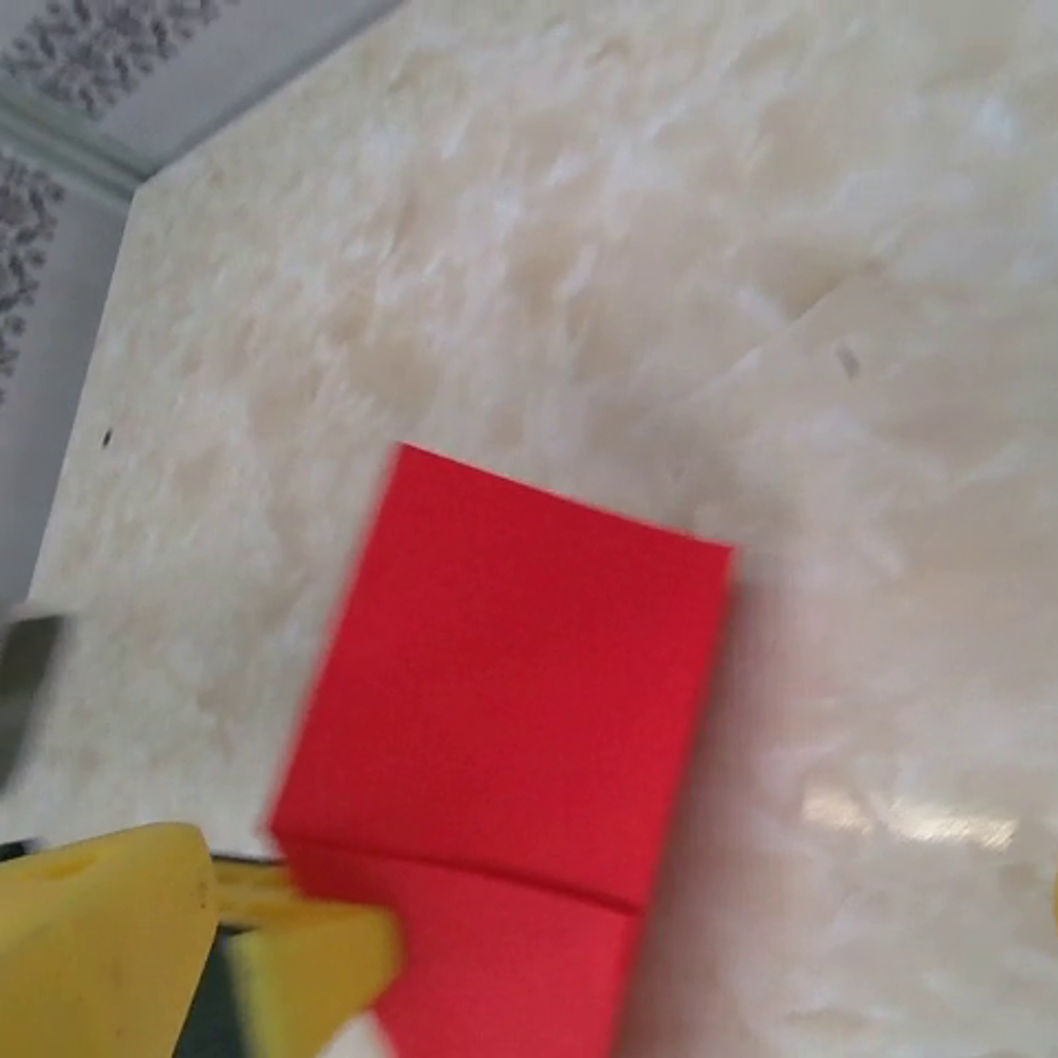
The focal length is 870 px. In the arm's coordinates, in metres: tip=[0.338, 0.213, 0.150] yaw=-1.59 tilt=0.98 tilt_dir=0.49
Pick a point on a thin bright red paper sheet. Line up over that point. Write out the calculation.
Thin bright red paper sheet: pixel (497, 728)
Going straight down, the gripper lands at: (992, 863)
Error right in the image ≈ -0.094 m
Error up in the image ≈ 0.031 m
Image right, in the arm's axes = (cos(yaw), sin(yaw)) = (cos(-1.59), sin(-1.59)) = (-0.019, -1.000)
Image up, in the arm's axes = (-sin(yaw), cos(yaw)) = (1.000, -0.019)
Move = error right × image right + error up × image up = -0.094 × (-0.019, -1.000) + 0.031 × (1.000, -0.019) = (0.033, 0.093) m
Target = tip + move = (0.338, 0.213) + (0.033, 0.093) = (0.371, 0.306) m
Distance to move = √(0.033² + 0.093²) = 0.099 m
Already lined up (within 0.02 m)? 0.099 ≥ 0.02, so no
